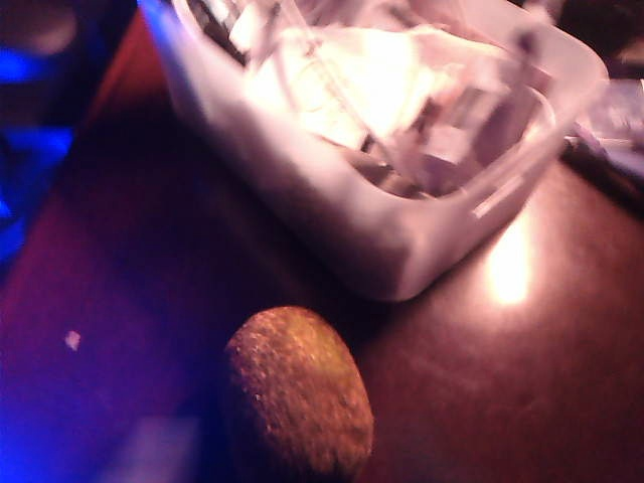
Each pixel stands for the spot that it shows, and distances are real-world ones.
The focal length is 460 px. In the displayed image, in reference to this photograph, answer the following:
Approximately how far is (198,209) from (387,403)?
0.148 meters

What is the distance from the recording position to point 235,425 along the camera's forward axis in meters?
0.161

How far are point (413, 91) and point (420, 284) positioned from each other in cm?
9.2

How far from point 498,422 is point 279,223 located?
0.491 feet

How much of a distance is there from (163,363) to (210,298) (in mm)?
38

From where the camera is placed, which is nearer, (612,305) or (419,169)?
(419,169)

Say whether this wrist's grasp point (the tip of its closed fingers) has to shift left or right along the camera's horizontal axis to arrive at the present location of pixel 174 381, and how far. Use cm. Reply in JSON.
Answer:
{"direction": "left", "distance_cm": 6.1}

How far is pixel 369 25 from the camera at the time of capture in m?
0.269

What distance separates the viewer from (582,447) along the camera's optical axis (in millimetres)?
206

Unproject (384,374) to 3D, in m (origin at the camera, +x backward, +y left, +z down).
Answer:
(-0.217, -0.027, 0.064)

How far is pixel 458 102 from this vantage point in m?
0.171

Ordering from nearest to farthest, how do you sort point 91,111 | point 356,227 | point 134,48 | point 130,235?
1. point 356,227
2. point 130,235
3. point 91,111
4. point 134,48

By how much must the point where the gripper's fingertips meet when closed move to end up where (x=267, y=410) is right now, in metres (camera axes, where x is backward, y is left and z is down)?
(-0.058, 0.011, 0.020)

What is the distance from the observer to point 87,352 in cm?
21.4

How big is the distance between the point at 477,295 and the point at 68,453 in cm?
20.4

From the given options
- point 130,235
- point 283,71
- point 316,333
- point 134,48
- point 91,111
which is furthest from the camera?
point 134,48

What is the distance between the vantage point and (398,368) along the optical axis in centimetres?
22.0

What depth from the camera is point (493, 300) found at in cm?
24.4

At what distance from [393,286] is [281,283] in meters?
0.060

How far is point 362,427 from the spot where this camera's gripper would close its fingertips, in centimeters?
7.2

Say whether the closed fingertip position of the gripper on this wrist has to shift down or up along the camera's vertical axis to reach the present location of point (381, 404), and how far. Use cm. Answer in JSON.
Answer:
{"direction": "down", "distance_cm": 3.8}

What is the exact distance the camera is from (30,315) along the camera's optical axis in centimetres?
22.3

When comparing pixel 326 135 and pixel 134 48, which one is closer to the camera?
pixel 326 135

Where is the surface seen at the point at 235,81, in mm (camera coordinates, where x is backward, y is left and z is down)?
(-211, 42, -73)

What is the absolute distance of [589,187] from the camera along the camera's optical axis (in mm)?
291

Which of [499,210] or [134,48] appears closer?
[499,210]

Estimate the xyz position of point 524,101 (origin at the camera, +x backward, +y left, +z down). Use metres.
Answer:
(-0.186, -0.080, -0.056)
